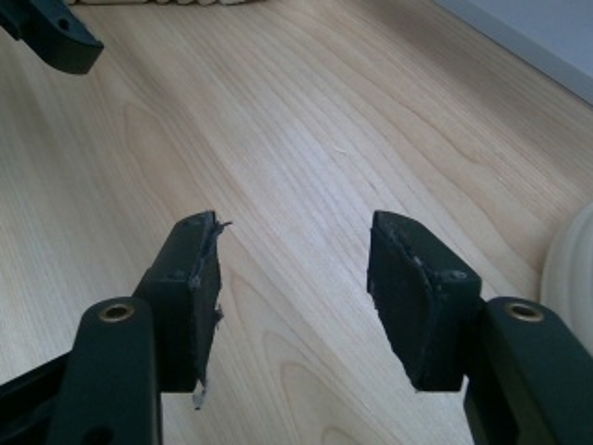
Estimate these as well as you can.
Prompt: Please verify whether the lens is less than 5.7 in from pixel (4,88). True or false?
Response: False

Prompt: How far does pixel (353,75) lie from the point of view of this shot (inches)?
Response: About 9.1 in

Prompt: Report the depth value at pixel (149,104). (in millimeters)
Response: About 233 mm

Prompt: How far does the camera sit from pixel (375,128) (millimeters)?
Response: About 216 mm

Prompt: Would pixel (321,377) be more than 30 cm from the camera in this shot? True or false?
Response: False

